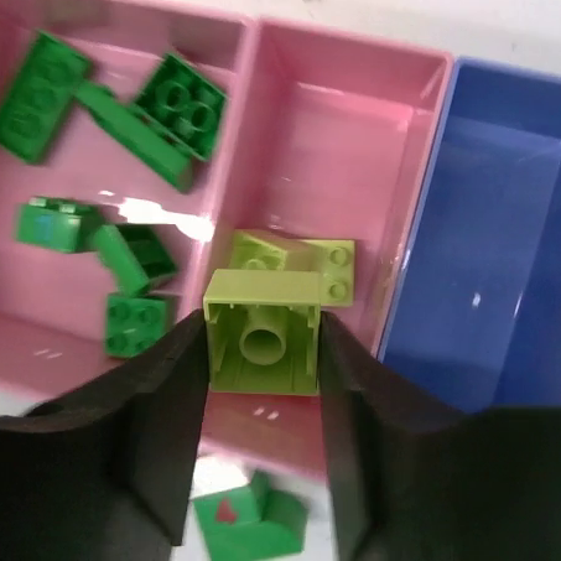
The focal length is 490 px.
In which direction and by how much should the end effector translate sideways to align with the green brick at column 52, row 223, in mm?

The off-center distance of the green brick at column 52, row 223 from the gripper centerline is 105 mm left.

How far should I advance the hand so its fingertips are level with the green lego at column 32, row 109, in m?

To be level with the green lego at column 32, row 109, the gripper must still advance 0.142 m.

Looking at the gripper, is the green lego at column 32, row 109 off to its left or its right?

Compared with the jaws, the green lego at column 32, row 109 is off to the left.

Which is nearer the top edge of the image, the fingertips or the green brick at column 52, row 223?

The green brick at column 52, row 223 is nearer the top of the image than the fingertips.

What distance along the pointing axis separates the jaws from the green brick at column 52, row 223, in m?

Along the tool axis, the green brick at column 52, row 223 sits beyond the tool tip by 0.081 m.

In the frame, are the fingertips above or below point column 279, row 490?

In the frame, the fingertips are above point column 279, row 490.

